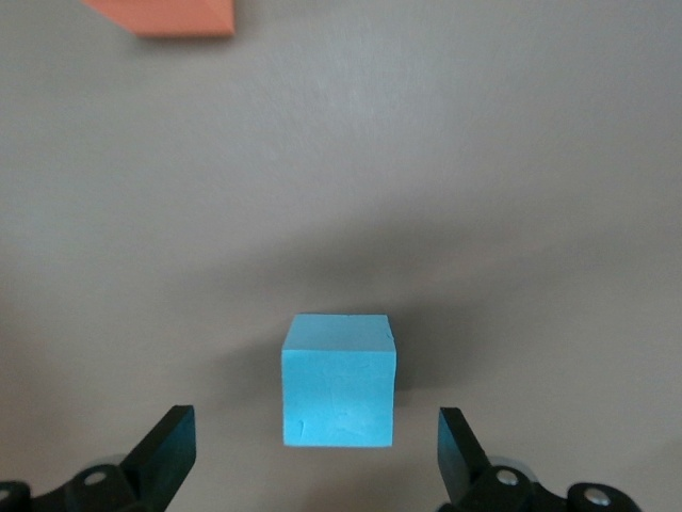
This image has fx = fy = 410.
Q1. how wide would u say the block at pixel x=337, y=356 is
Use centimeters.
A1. Around 5.8 cm.

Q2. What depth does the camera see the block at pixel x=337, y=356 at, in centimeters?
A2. Around 21.0 cm.

